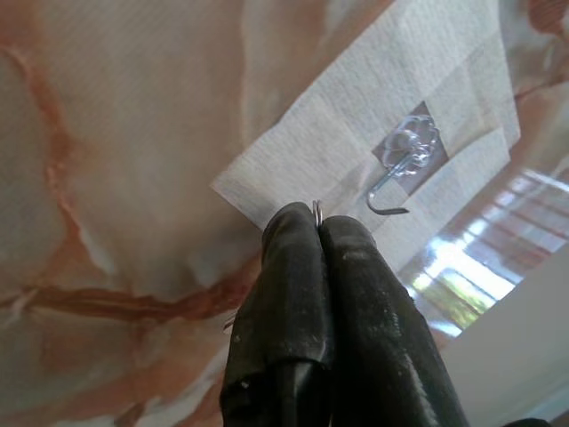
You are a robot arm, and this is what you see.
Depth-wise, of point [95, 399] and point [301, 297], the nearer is point [301, 297].
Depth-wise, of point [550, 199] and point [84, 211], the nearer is point [84, 211].
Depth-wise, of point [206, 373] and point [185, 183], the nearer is point [185, 183].
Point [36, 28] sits 72 millimeters from the camera.
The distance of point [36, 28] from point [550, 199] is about 240 millimeters.
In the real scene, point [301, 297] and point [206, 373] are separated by 113 millimeters, point to point.
